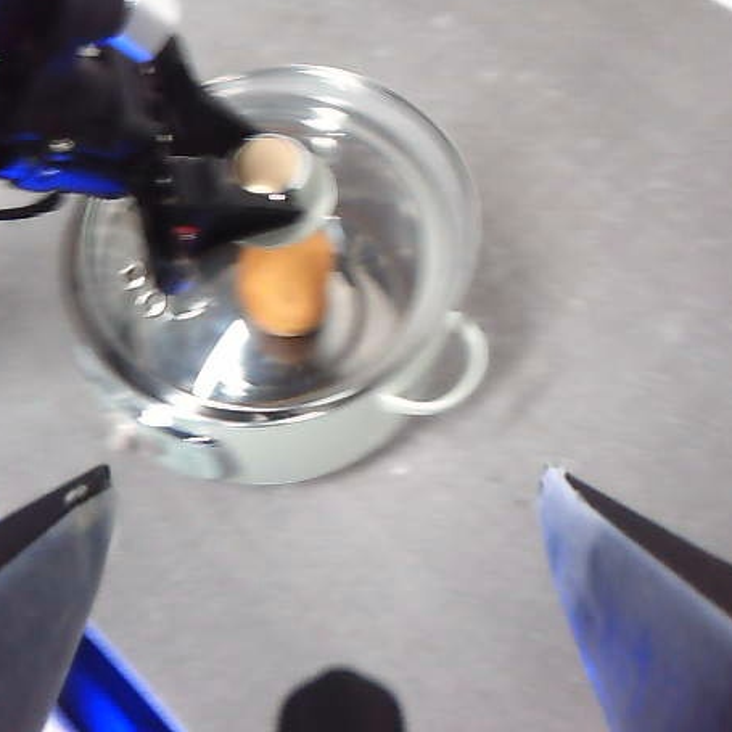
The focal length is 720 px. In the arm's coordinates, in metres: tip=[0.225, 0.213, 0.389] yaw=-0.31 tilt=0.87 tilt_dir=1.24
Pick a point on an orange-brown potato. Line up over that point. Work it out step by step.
Orange-brown potato: at (283, 291)
Where the gripper would land: (308, 665)
Offset right in the image: about -0.022 m
Offset up in the image: about 0.212 m
Image right, in the arm's axes = (cos(yaw), sin(yaw)) = (cos(-0.31), sin(-0.31)) = (0.952, -0.305)
Image up, in the arm's axes = (-sin(yaw), cos(yaw)) = (0.305, 0.952)
Move = offset right * image right + offset up * image up = -0.022 * (0.952, -0.305) + 0.212 * (0.305, 0.952) = (0.044, 0.209) m
New position = tip + move = (0.225, 0.213) + (0.044, 0.209) = (0.269, 0.422) m
Length of the move = sqrt(0.044^2 + 0.209^2) = 0.214 m
Lined up already (within 0.02 m)? 0.214 >= 0.02, so no
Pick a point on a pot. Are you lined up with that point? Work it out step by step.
Pot: at (333, 443)
Where the gripper would land: (308, 665)
Offset right in the image: about 0.012 m
Offset up in the image: about 0.116 m
Image right, in the arm's axes = (cos(yaw), sin(yaw)) = (cos(-0.31), sin(-0.31)) = (0.952, -0.305)
Image up, in the arm's axes = (-sin(yaw), cos(yaw)) = (0.305, 0.952)
Move = offset right * image right + offset up * image up = 0.012 * (0.952, -0.305) + 0.116 * (0.305, 0.952) = (0.047, 0.107) m
New position = tip + move = (0.225, 0.213) + (0.047, 0.107) = (0.272, 0.320) m
Length of the move = sqrt(0.047^2 + 0.107^2) = 0.117 m
Lined up (within 0.02 m)? 0.117 >= 0.02, so no
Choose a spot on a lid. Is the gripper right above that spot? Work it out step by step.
Lid: at (398, 171)
Where the gripper would land: (308, 665)
Offset right in the image: about 0.050 m
Offset up in the image: about 0.277 m
Image right, in the arm's axes = (cos(yaw), sin(yaw)) = (cos(-0.31), sin(-0.31)) = (0.952, -0.305)
Image up, in the arm's axes = (-sin(yaw), cos(yaw)) = (0.305, 0.952)
Move = offset right * image right + offset up * image up = 0.050 * (0.952, -0.305) + 0.277 * (0.305, 0.952) = (0.132, 0.248) m
New position = tip + move = (0.225, 0.213) + (0.132, 0.248) = (0.357, 0.461) m
Length of the move = sqrt(0.132^2 + 0.248^2) = 0.281 m
Lined up (within 0.02 m)? 0.281 >= 0.02, so no
